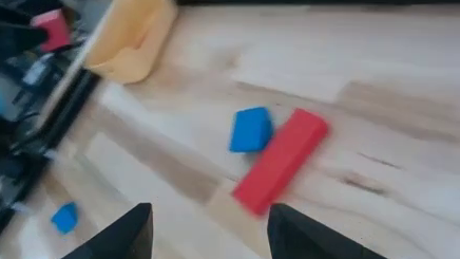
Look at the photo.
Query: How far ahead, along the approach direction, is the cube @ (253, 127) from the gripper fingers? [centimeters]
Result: 18.8cm.
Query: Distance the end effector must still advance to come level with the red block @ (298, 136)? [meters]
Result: 0.160m.
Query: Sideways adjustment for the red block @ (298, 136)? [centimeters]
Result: Right 8.1cm.
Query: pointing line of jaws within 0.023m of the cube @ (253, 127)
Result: No.
